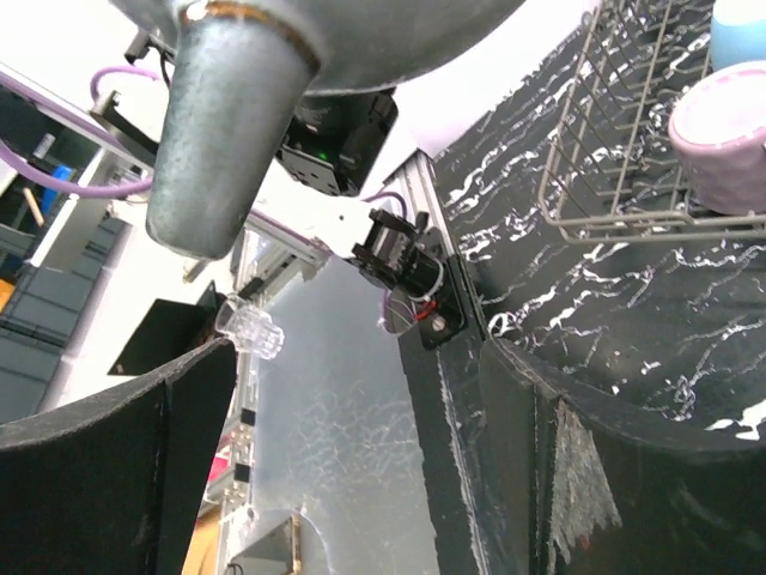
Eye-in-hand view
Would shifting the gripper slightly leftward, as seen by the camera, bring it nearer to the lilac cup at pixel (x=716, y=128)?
no
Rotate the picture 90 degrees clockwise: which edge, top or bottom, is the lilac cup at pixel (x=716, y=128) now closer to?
bottom
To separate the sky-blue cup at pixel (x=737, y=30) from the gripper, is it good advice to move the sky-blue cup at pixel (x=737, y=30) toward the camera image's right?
yes
